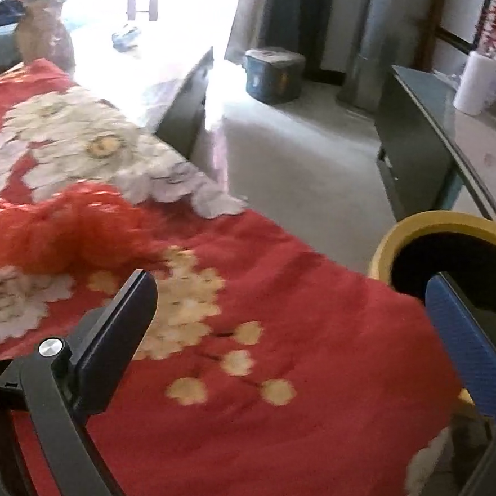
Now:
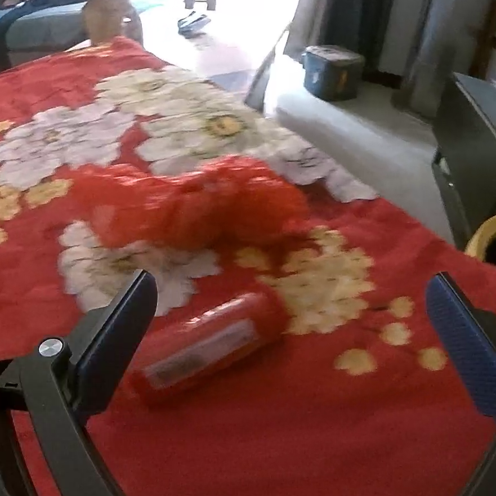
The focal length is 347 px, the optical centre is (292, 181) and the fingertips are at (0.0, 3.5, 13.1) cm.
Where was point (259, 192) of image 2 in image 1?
[93, 218]
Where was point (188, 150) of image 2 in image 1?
[66, 174]
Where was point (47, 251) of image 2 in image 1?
out of view
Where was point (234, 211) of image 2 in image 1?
[78, 237]
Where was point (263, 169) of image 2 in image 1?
[103, 193]
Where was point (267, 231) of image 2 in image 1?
[111, 255]
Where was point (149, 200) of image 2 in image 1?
[9, 229]
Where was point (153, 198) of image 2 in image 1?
[12, 227]
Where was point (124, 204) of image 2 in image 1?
out of view
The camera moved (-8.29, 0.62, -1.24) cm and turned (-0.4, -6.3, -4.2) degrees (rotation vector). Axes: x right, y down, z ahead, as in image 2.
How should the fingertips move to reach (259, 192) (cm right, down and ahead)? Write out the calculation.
In image 1: (93, 218)
Lens distortion: too large to triangulate
Depth ≈ 21.8 cm
Right of the camera = (x − centre x) × depth / focal length = (259 − 292) × 21.8 / 347 = -2.1 cm
Down from the camera = (y − centre y) × depth / focal length = (192 − 181) × 21.8 / 347 = 0.7 cm
From the fingertips = (right, down, depth) − fingertips = (-2.1, 0.7, 21.8) − (0.0, 3.5, 13.1) = (-2.1, -2.8, 8.7) cm
Between the fingers? no
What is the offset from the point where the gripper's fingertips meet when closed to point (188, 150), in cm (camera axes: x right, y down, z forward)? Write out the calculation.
In image 1: (66, 174)
Lens distortion: too large to triangulate
Depth ≈ 30.7 cm
Right of the camera ≈ -9.5 cm
Down from the camera ≈ -2.9 cm
From the fingertips = (right, down, depth) − fingertips = (-9.5, -2.9, 30.7) − (0.0, 3.5, 13.1) = (-9.5, -6.4, 17.6) cm
Between the fingers? no
